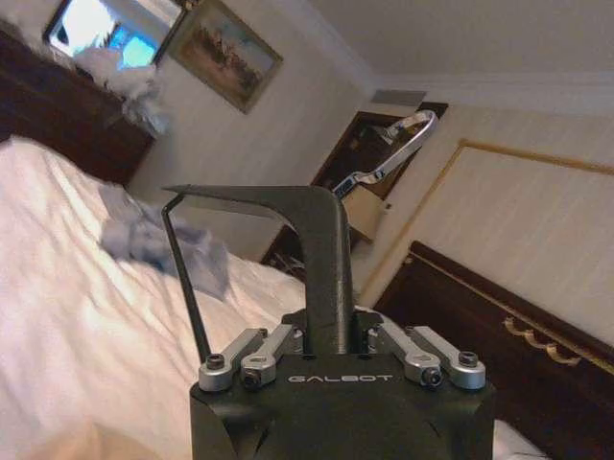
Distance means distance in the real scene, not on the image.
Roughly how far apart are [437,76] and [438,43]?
0.448 meters

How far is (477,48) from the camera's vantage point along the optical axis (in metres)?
2.553

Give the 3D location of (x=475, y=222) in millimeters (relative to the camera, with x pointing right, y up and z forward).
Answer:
(1036, 78, 2344)

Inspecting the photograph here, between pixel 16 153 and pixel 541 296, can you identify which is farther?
pixel 541 296

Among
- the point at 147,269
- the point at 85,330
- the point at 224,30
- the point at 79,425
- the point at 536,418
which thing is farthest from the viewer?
the point at 224,30

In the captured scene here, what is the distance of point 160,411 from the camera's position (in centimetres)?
57.3

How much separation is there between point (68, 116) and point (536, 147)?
9.934 feet

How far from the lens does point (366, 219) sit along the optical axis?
274.9 centimetres

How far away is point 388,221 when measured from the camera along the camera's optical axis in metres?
2.919

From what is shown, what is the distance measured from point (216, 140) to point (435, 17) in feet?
6.730

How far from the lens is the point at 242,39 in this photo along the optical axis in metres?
3.276

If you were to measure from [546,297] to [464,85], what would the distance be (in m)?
1.848

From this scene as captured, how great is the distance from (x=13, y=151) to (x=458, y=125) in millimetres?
2701

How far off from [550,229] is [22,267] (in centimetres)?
222.5

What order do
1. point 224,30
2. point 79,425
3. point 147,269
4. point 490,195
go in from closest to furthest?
point 79,425 < point 147,269 < point 490,195 < point 224,30

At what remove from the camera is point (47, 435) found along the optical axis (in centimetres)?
43.4

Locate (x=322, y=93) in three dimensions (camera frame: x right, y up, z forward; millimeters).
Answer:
(140, 1424, 3776)

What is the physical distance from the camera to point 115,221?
104.8 centimetres

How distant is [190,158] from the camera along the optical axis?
11.331 feet

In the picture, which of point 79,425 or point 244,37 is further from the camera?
point 244,37

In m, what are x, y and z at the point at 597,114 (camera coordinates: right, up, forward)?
(1.605, 0.674, 2.083)

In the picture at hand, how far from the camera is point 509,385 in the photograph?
176.4 centimetres

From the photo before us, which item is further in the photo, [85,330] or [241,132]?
[241,132]
